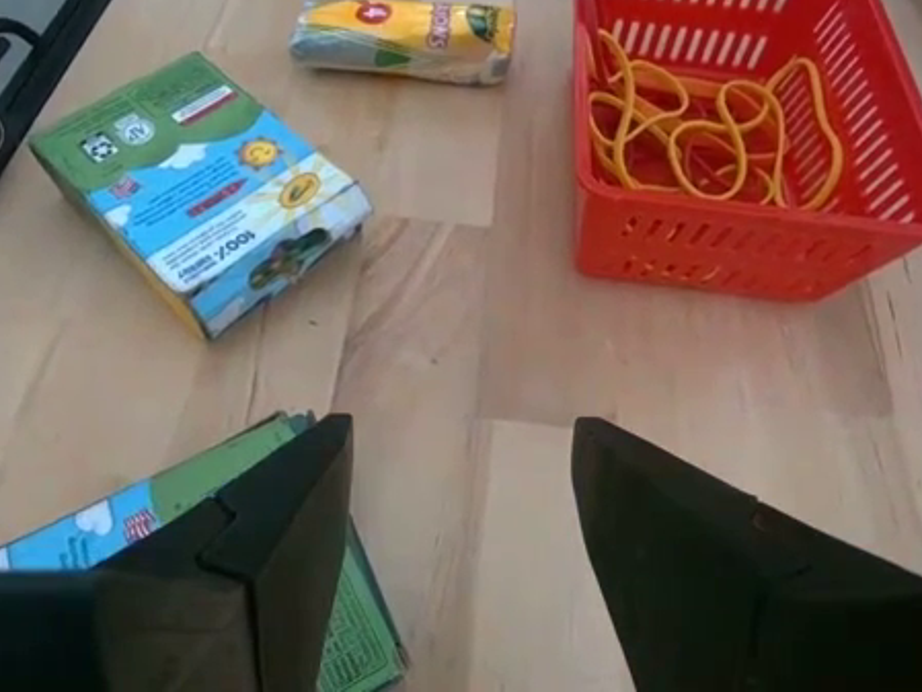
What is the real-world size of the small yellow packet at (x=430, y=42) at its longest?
~92 millimetres.
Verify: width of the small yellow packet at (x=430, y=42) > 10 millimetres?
Yes.
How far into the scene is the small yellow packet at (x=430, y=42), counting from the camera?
~280 millimetres.
